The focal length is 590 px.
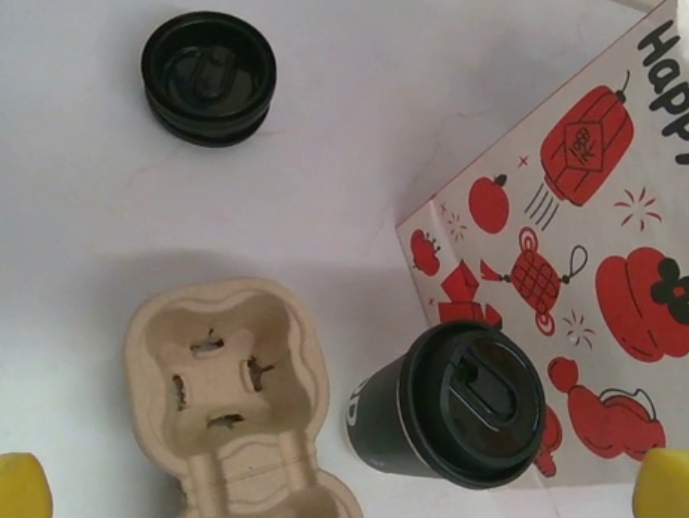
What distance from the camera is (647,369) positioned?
0.960 ft

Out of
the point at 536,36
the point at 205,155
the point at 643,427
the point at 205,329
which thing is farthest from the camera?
the point at 536,36

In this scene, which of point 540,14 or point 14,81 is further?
point 540,14

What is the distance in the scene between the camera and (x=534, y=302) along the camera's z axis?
1.159 feet

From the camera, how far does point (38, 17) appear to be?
403 mm

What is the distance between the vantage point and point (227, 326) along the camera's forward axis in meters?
0.349

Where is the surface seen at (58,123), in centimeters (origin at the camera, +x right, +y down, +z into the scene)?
(-18.9, -9.0, 38.2)

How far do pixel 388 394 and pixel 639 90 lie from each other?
0.634 feet

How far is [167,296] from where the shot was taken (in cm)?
31.4

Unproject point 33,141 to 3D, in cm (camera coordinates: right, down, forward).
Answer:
(-20.0, -7.6, 37.1)

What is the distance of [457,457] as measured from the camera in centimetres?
28.9

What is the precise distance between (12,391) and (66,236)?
0.320 ft

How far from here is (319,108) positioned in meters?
0.482

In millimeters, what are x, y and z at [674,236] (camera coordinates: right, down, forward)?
(150, -10, 268)

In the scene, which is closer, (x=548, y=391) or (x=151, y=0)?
(x=548, y=391)

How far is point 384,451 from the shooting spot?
33.7cm

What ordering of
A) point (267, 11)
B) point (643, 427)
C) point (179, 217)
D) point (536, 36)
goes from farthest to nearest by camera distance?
1. point (536, 36)
2. point (267, 11)
3. point (179, 217)
4. point (643, 427)

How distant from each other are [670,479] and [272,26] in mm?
479

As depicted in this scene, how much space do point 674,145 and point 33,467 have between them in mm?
271

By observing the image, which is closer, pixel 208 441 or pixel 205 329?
pixel 208 441

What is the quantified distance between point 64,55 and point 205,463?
0.294m

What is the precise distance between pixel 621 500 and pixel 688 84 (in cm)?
35.3

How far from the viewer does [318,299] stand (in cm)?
41.9
